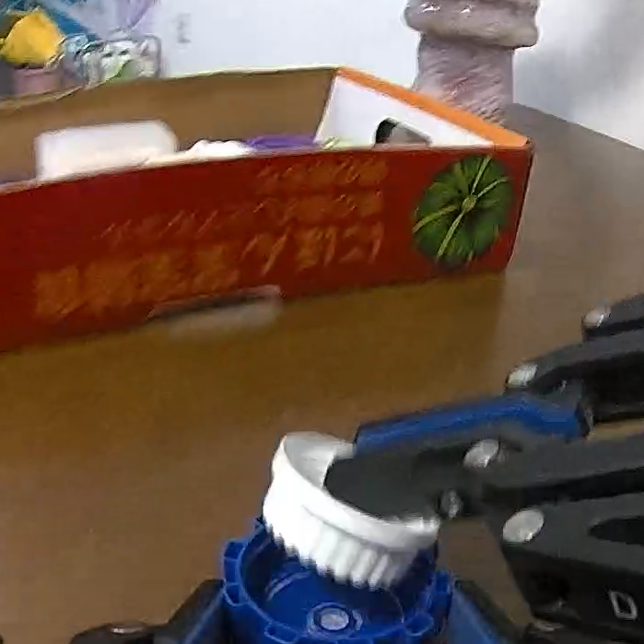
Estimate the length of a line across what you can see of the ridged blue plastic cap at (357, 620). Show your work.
Actual span ≈ 4.5 cm
Edges: (225, 596), (434, 635)
Span in pixels = √((434 − 225)² + (635 − 596)²) = 213 px
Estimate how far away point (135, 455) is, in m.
0.22
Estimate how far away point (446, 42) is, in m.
0.60
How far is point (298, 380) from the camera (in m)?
0.26
